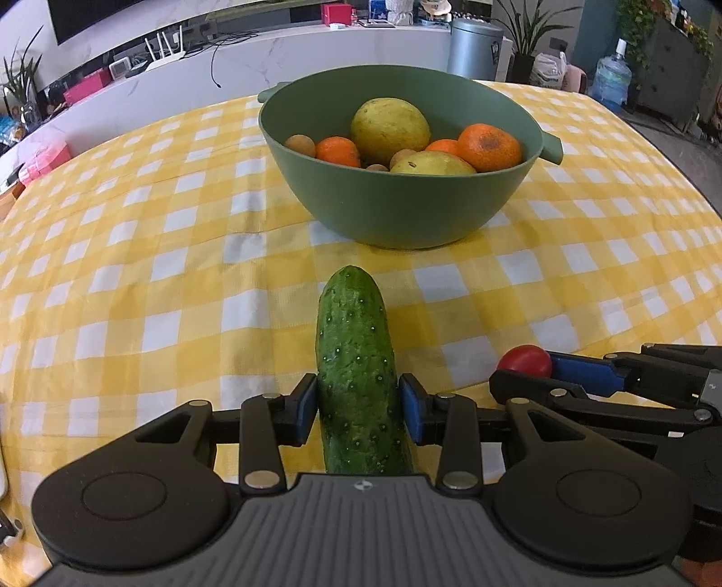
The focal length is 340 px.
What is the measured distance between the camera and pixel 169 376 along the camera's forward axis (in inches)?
6.84

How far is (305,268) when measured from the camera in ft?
0.716

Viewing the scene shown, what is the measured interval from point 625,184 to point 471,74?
1.365 meters

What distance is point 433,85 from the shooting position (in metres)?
0.259

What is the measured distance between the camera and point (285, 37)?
1141mm

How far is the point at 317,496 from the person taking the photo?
0.186ft

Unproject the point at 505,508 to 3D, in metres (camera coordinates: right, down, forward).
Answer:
(0.026, 0.038, 0.049)

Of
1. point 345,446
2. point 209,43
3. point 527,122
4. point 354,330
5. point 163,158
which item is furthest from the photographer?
point 209,43

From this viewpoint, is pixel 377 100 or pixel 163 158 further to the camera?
pixel 163 158

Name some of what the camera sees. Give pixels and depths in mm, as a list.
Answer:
- cucumber [357,361]: 135 mm

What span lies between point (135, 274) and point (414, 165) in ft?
0.716

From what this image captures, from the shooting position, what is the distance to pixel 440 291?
0.209 m

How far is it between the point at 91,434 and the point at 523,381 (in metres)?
0.249

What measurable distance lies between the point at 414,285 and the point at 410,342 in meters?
0.041

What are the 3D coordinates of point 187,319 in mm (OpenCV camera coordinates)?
(-112, 11, 196)

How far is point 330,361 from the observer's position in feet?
0.454

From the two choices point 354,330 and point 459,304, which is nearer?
point 354,330

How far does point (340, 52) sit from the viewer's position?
49.72 inches
